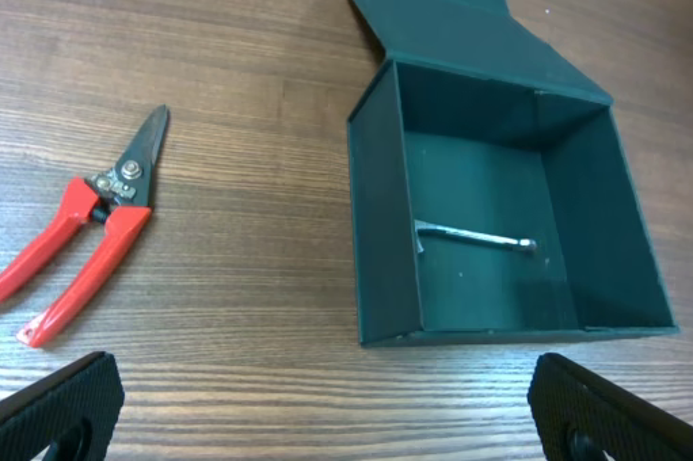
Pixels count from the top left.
Question: If the camera image were flipped horizontally, on which side of the pliers at pixel (x=106, y=198) would the lid at pixel (x=444, y=26) appear, left or right?
Answer: left

Question: In pixel coordinates where y counts downward from the top row, which of the pliers at pixel (x=106, y=198) or the lid at pixel (x=444, y=26) has the smaller y value?
Answer: the lid

Question: To drag the lid at pixel (x=444, y=26) away from the pliers at pixel (x=106, y=198), should I pull it leftward in the picture?
Answer: no

